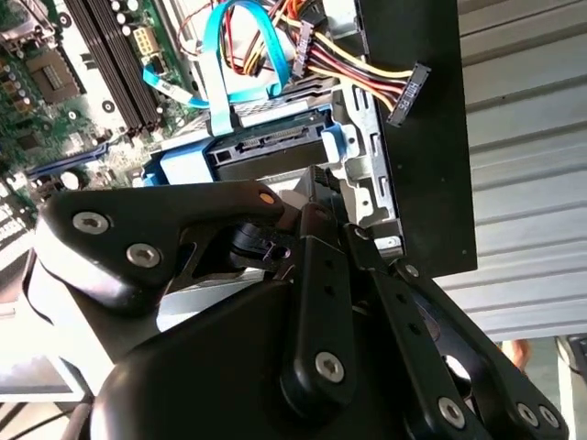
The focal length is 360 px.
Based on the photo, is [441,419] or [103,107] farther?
[103,107]

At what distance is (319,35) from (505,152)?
265 mm

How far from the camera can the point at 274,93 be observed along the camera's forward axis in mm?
239

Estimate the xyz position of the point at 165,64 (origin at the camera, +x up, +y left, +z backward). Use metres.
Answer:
(0.131, 0.108, -0.307)

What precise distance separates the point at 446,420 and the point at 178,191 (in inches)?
3.19

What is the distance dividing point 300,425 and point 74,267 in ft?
0.17

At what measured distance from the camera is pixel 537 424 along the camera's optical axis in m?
0.08

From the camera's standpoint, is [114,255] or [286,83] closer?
[114,255]

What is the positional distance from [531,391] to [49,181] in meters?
0.45

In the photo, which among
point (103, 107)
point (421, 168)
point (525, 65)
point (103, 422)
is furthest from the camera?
point (103, 107)

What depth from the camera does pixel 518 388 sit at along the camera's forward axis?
0.09 metres

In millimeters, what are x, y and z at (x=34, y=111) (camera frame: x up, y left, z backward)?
(104, 250, -348)

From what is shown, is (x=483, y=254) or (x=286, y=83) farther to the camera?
(x=483, y=254)

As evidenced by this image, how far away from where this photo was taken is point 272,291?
86mm

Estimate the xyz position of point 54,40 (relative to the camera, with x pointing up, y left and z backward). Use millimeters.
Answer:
(154, 205, -310)

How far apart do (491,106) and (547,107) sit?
4.6 cm

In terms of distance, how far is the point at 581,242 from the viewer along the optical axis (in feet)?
1.21

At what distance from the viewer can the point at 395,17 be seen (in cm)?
13.9

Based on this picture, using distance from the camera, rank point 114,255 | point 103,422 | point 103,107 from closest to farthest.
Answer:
1. point 103,422
2. point 114,255
3. point 103,107

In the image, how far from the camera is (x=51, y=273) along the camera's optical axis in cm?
7.3

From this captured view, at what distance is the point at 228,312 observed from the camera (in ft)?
0.24

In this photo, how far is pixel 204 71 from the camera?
0.15m

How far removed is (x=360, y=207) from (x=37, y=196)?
0.38 meters
